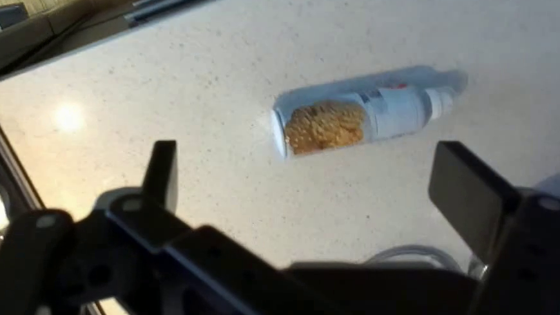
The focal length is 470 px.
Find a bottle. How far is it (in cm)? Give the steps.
Pixel: (352, 118)
Endpoints: (274, 129), (451, 106)
Apparent span = sqrt((451 - 274)**2 + (129 - 106)**2) = 178 px
True span ~ 19.4 cm
Depth = focal length * true span / apparent span = 470 * 19.4 / 178 = 51.2 cm
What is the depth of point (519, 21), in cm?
51.5
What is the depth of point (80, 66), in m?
0.494
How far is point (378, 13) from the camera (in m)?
0.503
